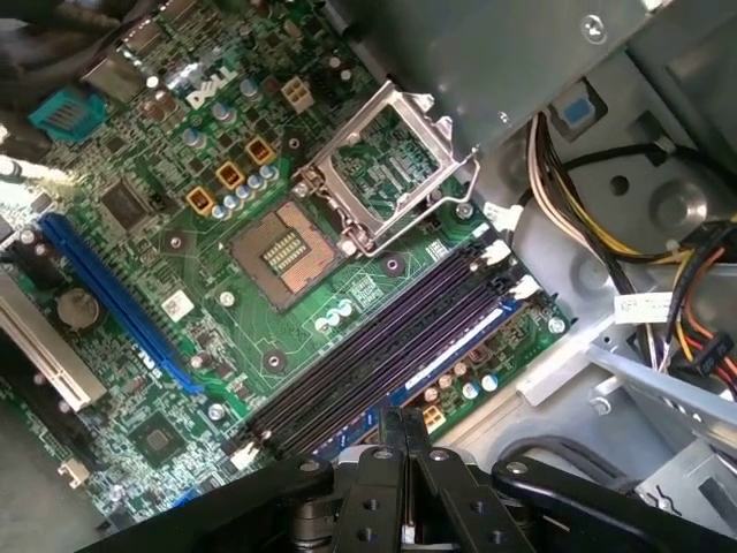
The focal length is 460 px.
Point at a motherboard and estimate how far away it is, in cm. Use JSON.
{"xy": [251, 258], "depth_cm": 21.8}
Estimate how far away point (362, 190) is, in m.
0.219
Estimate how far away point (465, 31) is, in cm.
13.4
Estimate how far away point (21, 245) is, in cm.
21.1
